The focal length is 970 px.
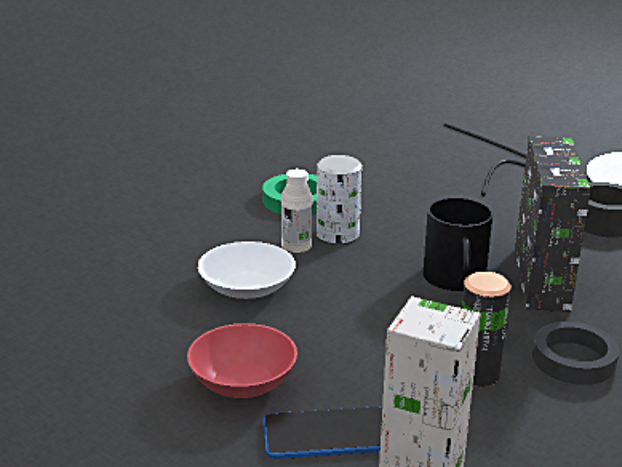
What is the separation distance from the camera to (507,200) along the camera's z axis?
5.251 ft

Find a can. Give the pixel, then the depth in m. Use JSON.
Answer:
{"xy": [493, 322], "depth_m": 1.094}

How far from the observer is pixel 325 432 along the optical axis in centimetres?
105.5

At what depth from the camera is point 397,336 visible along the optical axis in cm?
89.5

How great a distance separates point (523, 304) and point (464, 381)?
415mm

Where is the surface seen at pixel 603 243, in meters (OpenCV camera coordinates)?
(0.449, 0.016, 1.469)

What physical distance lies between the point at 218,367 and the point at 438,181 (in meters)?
0.652

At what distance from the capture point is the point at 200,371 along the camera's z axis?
3.725 feet

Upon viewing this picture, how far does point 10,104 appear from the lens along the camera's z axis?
6.448 ft

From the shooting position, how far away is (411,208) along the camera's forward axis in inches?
61.77

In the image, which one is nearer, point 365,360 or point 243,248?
point 365,360

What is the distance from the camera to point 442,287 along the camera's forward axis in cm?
134.3

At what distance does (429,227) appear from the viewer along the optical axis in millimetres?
1330

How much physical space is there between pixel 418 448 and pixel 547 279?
1.378 feet

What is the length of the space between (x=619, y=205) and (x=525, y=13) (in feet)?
4.157

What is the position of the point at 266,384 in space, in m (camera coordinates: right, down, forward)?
(-0.050, 0.169, 1.084)

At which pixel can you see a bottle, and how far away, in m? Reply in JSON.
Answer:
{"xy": [296, 213], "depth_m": 1.403}

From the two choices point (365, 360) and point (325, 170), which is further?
point (325, 170)
